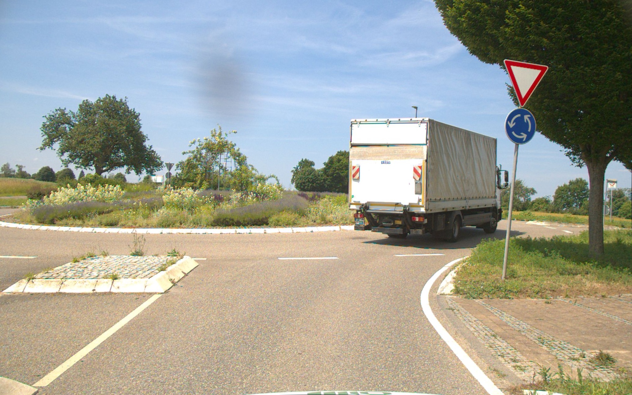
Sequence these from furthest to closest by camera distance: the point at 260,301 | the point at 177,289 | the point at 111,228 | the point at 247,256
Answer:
the point at 111,228, the point at 247,256, the point at 177,289, the point at 260,301

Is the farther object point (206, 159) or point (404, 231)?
point (206, 159)

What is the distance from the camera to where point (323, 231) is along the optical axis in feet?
63.8

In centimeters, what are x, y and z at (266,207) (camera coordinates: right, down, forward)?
(-215, 50, 2099)

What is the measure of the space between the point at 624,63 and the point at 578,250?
15.0 feet

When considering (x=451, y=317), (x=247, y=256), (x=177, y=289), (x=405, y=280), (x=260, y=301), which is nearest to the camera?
(x=451, y=317)

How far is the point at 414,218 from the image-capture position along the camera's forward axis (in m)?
15.1

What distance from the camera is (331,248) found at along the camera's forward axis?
14.6m

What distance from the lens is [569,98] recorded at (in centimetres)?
1019

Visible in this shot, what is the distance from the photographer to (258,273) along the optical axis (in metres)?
10.1

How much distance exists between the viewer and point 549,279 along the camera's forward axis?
9.41 meters

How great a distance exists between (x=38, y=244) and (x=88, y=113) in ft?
194

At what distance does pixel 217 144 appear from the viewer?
2859cm

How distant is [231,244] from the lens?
15.5m

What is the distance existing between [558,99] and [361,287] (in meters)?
5.59

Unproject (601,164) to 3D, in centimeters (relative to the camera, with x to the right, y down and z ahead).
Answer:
(601, -61, 1140)

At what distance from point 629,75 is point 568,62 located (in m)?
2.07

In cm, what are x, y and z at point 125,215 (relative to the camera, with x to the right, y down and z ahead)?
(-754, 78, 2049)

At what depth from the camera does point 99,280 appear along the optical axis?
8079 mm

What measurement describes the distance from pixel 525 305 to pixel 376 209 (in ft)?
26.5

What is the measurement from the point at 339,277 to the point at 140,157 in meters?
63.3

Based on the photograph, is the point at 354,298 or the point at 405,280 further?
the point at 405,280

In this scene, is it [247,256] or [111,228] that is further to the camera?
[111,228]
